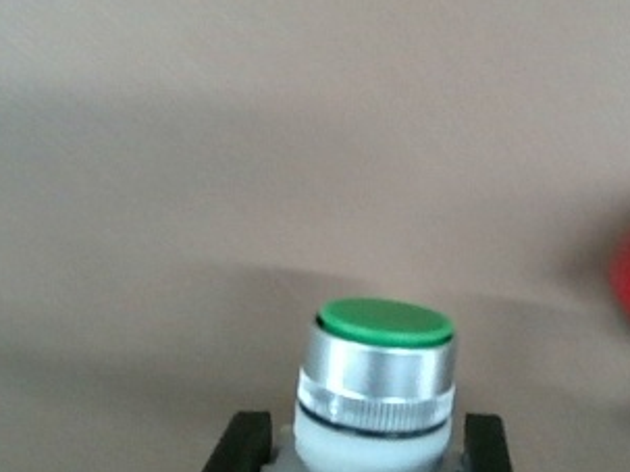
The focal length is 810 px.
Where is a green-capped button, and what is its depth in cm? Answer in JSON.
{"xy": [356, 319], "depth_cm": 13.8}
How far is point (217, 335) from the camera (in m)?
0.193
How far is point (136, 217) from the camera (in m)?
0.191
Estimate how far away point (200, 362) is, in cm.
19.3
